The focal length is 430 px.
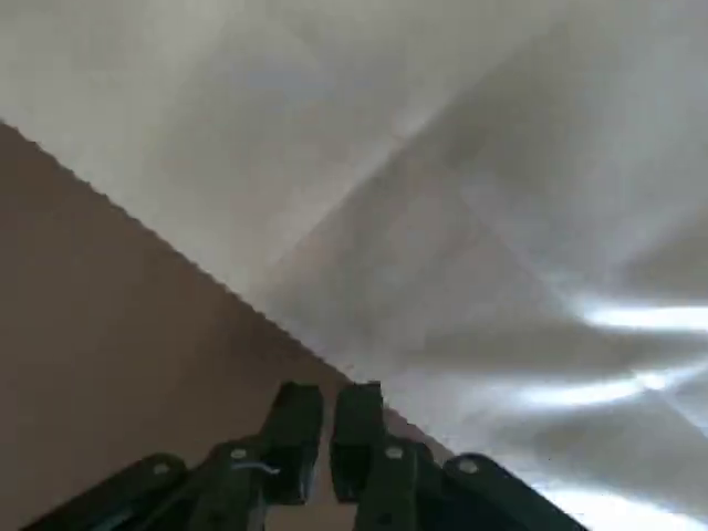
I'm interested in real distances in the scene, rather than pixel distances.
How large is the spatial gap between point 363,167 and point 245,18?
5.3cm

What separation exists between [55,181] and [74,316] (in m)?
0.055

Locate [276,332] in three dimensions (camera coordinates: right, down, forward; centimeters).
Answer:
(-3.2, 2.4, 16.7)

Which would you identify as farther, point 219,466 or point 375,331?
point 375,331

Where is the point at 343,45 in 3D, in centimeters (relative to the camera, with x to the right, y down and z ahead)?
(-0.4, -6.4, 12.1)

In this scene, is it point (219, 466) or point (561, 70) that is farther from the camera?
point (561, 70)

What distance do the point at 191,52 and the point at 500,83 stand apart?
8.9 centimetres

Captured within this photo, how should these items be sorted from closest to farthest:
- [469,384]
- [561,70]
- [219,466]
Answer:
[219,466]
[561,70]
[469,384]

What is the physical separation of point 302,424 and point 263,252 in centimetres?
6.3

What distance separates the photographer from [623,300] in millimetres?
151

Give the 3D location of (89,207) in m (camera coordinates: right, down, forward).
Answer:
(-0.093, -0.022, 0.148)

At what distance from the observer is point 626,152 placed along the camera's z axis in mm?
128

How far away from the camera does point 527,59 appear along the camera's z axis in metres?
0.119

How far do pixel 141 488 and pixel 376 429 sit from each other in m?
0.057

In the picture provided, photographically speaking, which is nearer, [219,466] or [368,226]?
[219,466]

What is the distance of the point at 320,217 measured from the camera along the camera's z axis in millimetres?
145

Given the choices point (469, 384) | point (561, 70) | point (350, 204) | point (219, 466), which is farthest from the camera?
point (469, 384)

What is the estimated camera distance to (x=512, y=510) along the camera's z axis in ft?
0.276

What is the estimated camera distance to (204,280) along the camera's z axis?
0.521 feet

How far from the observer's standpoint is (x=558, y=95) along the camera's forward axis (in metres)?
0.121

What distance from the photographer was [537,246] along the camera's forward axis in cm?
14.4

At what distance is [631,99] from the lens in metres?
0.121

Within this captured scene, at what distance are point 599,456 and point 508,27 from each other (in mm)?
176
